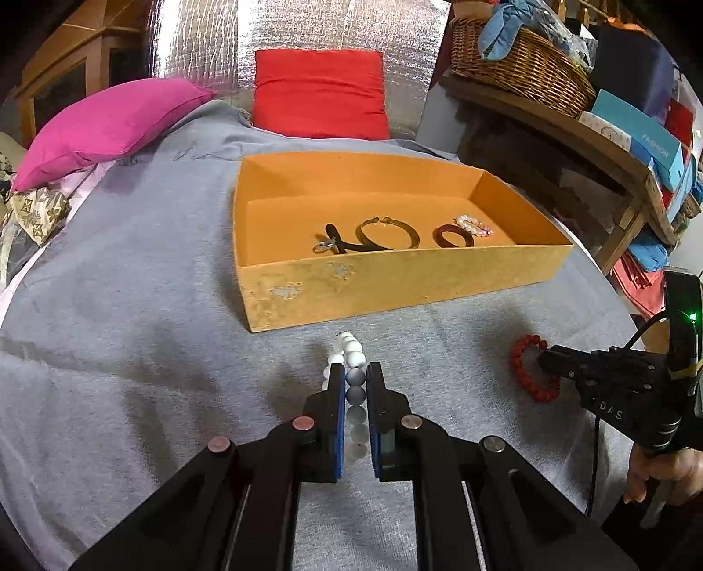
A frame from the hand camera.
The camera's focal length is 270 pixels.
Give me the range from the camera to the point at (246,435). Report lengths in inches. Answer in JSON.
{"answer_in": 5.4}
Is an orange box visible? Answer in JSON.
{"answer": true}
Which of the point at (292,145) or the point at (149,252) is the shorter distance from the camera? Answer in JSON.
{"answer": "point at (149,252)"}
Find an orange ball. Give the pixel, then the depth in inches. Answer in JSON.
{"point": null, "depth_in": null}
